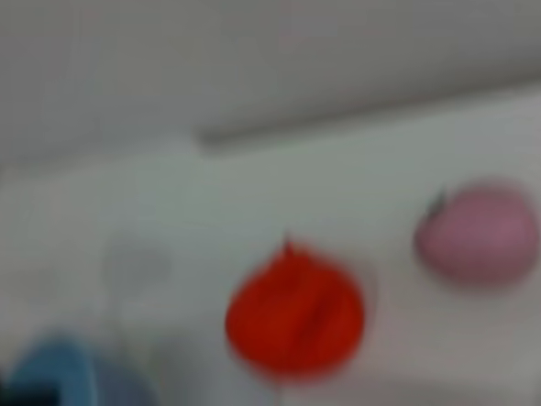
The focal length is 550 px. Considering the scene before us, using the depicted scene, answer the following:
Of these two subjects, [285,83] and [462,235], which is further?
[285,83]

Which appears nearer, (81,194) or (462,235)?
(462,235)

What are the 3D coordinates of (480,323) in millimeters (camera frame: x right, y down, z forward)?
(111, 64, 293)

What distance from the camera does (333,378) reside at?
333 millimetres

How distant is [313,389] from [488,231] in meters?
0.15

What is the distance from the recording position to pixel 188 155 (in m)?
0.55

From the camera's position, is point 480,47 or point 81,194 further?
point 81,194

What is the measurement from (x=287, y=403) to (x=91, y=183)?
408mm

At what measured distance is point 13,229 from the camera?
726mm

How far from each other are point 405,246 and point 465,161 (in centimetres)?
6.6

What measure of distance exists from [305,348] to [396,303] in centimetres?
6.1

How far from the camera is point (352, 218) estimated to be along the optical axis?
1.247 feet

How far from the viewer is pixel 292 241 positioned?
404 millimetres

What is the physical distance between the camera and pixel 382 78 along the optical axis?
15.10 inches

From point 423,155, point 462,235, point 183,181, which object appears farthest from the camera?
point 183,181

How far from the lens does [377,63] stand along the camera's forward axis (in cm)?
37.1

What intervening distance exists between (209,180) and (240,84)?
0.392 feet

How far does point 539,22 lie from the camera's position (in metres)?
0.32

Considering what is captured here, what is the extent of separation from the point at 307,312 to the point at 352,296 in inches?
1.23

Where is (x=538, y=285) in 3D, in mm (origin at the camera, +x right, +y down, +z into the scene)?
(138, 43, 285)

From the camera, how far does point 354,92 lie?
40.3 cm

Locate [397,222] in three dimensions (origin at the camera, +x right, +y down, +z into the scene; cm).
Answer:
(8.2, 1.2, 35.6)

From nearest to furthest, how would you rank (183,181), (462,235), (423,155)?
(462,235)
(423,155)
(183,181)
